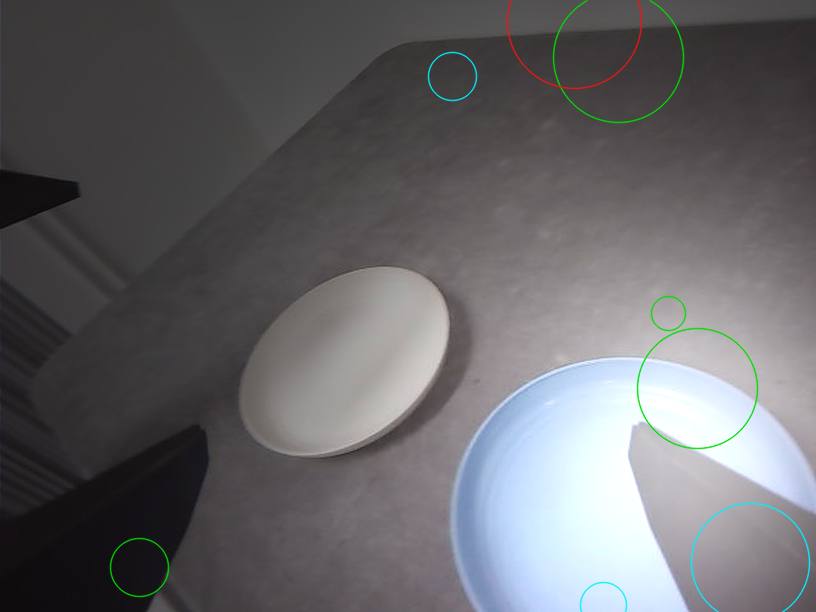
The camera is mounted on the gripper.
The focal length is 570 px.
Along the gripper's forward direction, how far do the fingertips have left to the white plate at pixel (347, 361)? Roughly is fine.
approximately 356 mm

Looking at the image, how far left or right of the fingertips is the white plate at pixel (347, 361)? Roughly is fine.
left 64 mm

